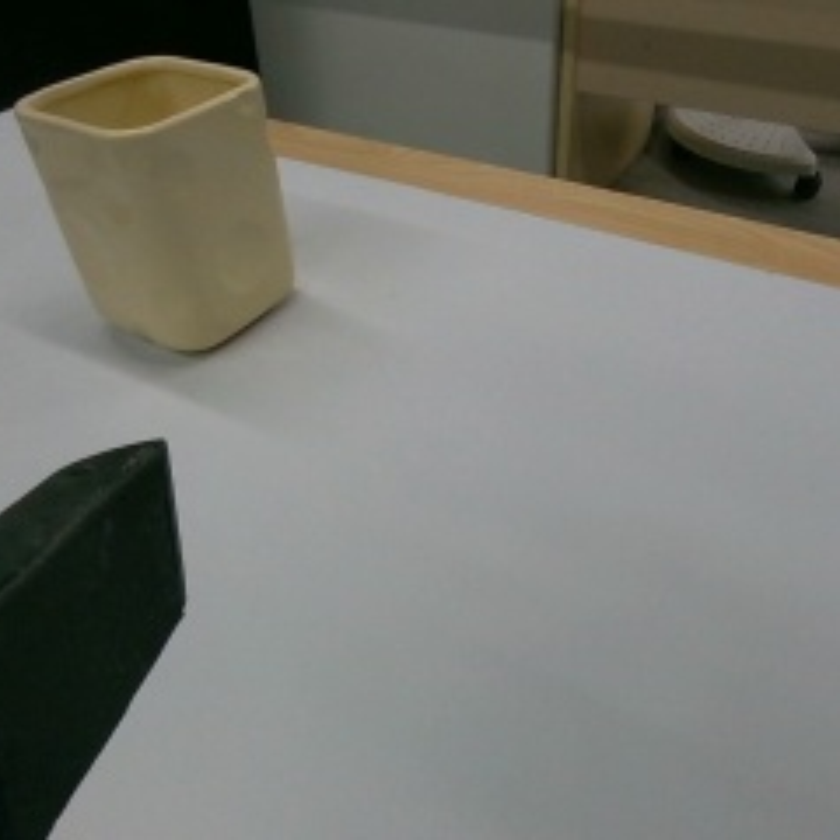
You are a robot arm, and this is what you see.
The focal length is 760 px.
The cup measures 9.9 centimeters across.
From where the picture was taken, the cup is about 30.3 centimeters away.
